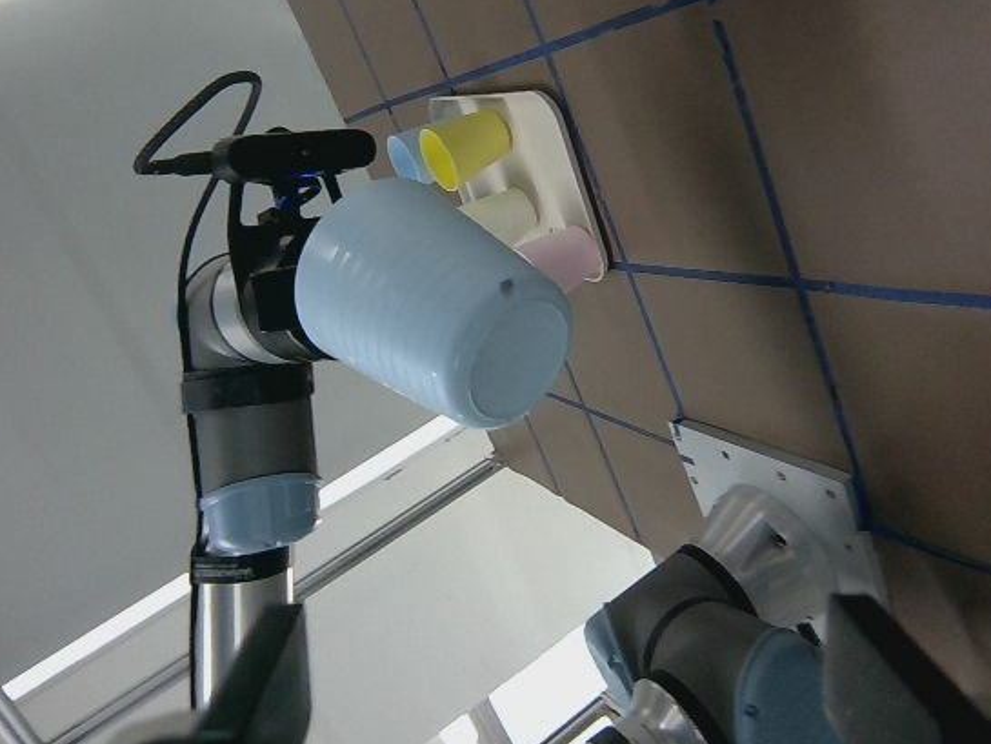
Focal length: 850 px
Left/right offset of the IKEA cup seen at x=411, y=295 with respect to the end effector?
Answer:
left: 4.7 cm
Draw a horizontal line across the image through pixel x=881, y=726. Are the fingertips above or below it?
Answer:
above
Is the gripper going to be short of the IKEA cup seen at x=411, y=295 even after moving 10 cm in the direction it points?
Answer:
yep
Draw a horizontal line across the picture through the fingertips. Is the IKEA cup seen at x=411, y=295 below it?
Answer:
nope
